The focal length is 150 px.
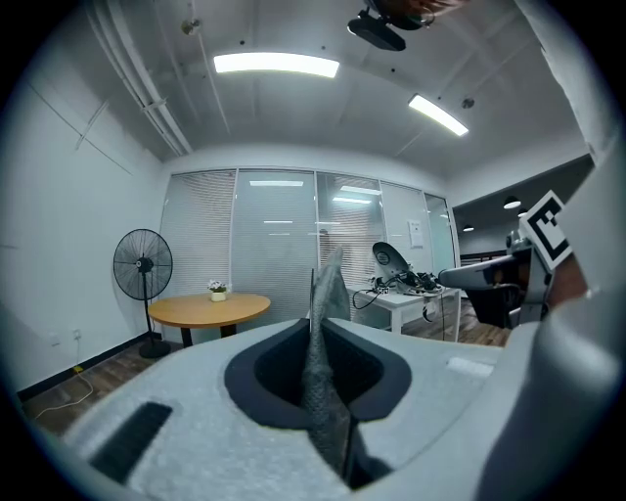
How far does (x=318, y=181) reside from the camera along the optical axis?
1.993 m

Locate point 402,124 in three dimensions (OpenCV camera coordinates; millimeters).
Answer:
(1760, -2395, 2114)

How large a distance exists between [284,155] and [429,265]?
3110mm

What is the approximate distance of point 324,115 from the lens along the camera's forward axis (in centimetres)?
208.1

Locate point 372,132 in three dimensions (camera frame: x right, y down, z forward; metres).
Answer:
(1.166, -2.238, 2.336)

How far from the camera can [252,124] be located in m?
1.872

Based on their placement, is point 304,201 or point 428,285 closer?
point 428,285

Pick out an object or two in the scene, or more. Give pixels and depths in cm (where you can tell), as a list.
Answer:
- fan (141, 270)
- bag (324, 382)
- round table (207, 308): 87.4 cm
- desk (396, 300): 98.3 cm

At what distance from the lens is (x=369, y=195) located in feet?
7.083

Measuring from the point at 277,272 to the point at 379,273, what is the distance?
3.955 feet

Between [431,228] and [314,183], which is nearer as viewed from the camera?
[314,183]

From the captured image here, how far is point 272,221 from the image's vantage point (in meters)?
1.789

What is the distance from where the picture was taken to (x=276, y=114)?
195.8 centimetres

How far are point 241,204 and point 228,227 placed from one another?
32.7 cm

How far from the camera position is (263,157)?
6.104ft

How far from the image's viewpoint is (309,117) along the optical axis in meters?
2.068

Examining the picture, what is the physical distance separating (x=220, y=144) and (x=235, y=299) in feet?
7.253

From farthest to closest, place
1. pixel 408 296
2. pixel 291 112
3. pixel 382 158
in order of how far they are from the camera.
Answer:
pixel 382 158
pixel 291 112
pixel 408 296
